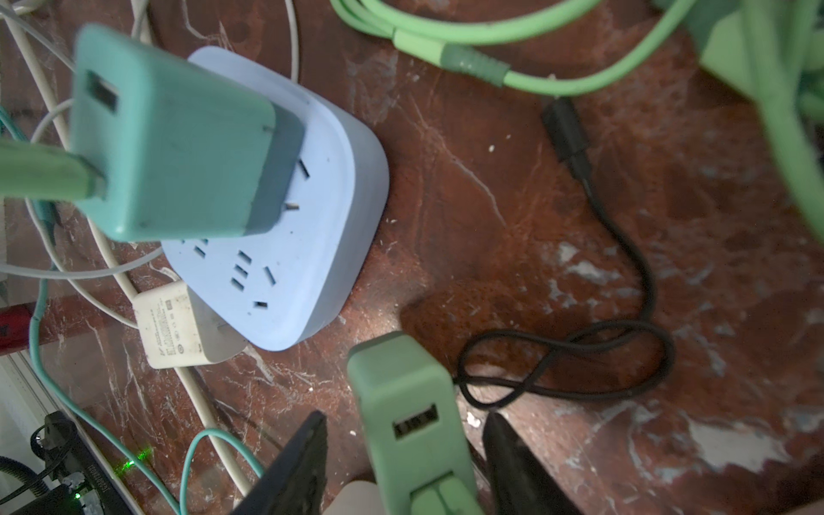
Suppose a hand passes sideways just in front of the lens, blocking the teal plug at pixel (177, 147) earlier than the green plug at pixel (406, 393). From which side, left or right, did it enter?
Left.
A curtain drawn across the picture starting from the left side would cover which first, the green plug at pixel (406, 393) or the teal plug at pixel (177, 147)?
The teal plug.
